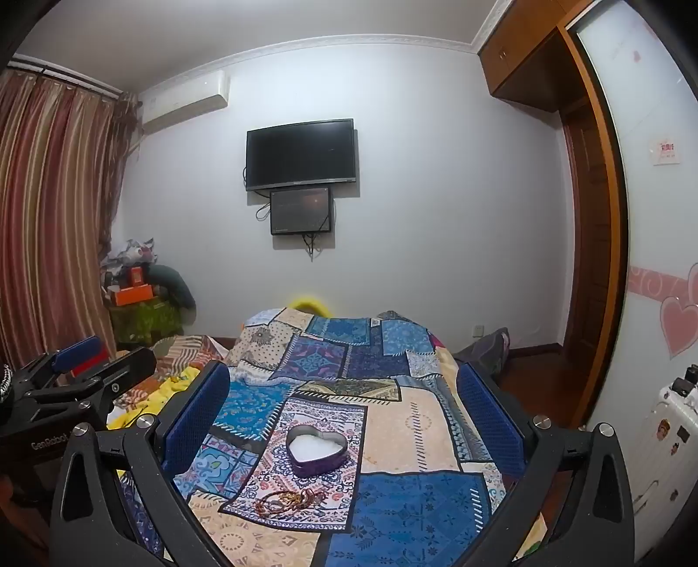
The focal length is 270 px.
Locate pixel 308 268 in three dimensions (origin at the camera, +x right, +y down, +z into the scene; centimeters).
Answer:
(-20.8, -12.6, 174.6)

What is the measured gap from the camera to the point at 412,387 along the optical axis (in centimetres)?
63.8

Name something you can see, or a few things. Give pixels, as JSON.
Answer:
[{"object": "white suitcase", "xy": [663, 458]}]

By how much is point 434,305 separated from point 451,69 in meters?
1.800

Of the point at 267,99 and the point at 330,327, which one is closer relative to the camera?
the point at 330,327

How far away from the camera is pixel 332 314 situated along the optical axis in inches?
70.43

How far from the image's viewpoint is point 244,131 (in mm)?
1598

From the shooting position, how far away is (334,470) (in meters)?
0.346

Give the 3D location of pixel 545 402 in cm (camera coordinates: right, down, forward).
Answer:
(125.6, 69.7, 117.8)

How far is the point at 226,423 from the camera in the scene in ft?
1.446

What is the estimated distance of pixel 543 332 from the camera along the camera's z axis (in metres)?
1.697

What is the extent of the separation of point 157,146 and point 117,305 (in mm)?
1356

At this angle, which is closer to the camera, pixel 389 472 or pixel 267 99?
pixel 389 472

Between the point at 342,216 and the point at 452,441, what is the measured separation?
1.471 metres

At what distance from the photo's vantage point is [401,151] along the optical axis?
1.554m

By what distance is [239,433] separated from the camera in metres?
0.424

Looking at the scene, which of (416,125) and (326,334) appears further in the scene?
(416,125)

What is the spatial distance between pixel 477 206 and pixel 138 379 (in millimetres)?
1883
